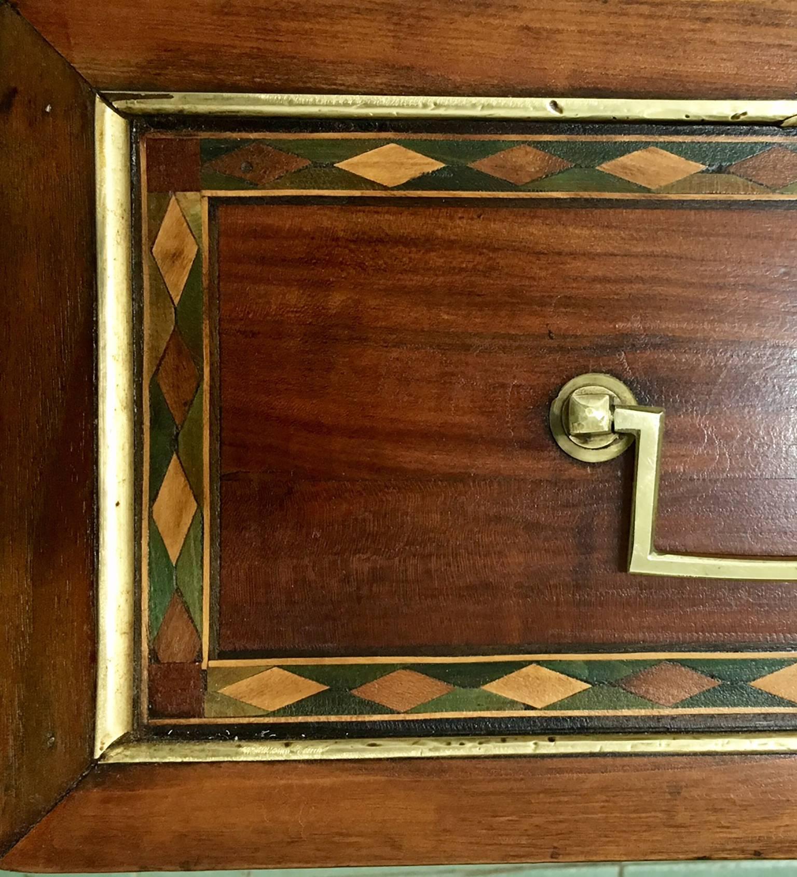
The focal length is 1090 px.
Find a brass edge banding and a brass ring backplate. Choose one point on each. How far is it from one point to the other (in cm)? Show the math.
Brass edge banding: at (115, 434), depth ≈ 30.5 cm
Brass ring backplate: at (602, 436), depth ≈ 30.5 cm
Offset in the image plane ≈ 13.6 cm
Depth offset = 30.5 - 30.5 = 0.0 cm
Straight-line distance = √(offset in the image plane² + depth offset²) = √(13.6² + 0.0²) = 13.6 cm
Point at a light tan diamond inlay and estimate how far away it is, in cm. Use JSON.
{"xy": [390, 165], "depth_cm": 30.7}
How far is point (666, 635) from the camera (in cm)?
31.9
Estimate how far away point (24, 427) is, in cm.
29.7
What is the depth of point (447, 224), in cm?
30.8
